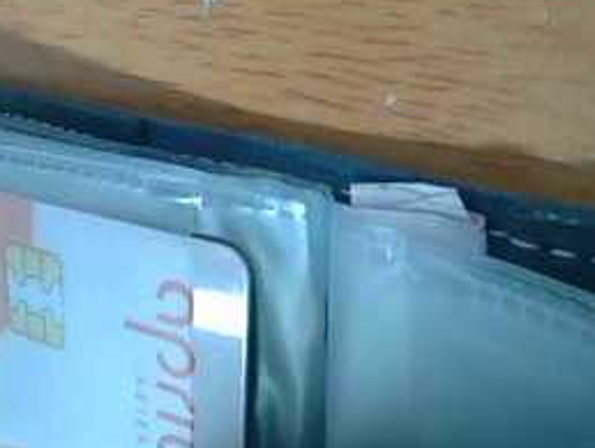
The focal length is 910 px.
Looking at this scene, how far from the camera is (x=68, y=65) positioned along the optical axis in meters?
0.109

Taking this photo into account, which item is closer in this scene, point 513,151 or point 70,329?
point 513,151

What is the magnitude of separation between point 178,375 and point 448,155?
34 millimetres

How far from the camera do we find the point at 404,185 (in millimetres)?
77

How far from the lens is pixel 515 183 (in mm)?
72

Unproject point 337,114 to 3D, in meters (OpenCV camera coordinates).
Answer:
(0.003, -0.010, 0.083)

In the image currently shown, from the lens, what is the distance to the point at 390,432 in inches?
3.10

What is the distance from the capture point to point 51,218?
9.4 cm

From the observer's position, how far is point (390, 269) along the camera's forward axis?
75mm

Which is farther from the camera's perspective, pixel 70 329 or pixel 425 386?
pixel 70 329

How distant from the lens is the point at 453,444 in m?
0.075

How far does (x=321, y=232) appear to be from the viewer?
0.260ft

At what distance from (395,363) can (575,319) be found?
0.053 feet

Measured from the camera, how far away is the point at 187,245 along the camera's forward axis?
0.084 meters

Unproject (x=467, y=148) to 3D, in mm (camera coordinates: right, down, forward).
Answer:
(13, -6, 74)

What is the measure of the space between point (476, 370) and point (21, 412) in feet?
0.190

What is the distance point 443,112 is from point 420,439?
0.089ft

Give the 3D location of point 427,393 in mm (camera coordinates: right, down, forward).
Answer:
(11, 14, 75)
